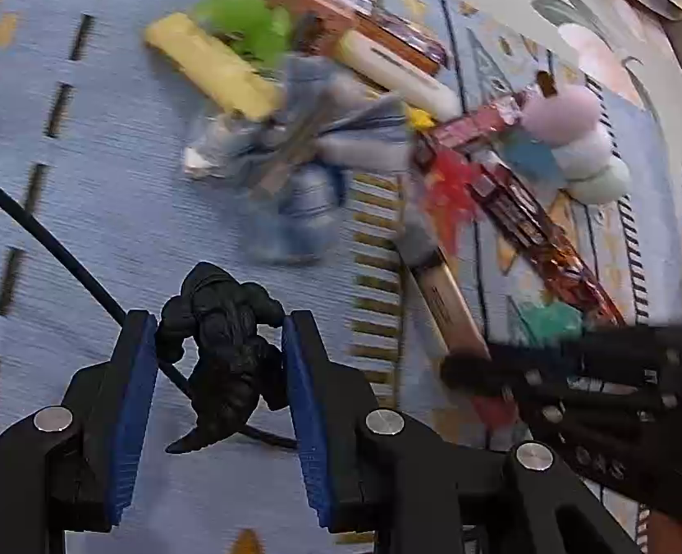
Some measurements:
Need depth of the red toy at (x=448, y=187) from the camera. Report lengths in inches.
Maybe 10.3 in.
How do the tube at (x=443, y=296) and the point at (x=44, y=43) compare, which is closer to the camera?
It looks like the point at (x=44, y=43) is nearer.
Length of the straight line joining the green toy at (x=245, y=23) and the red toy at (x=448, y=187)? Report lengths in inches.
approx 5.2 in
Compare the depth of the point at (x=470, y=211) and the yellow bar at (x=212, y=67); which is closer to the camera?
It looks like the yellow bar at (x=212, y=67) is nearer.
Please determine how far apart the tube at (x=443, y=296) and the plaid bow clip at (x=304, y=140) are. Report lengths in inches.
Looks like 3.8 in.
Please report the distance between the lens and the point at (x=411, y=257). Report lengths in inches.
About 9.5 in.
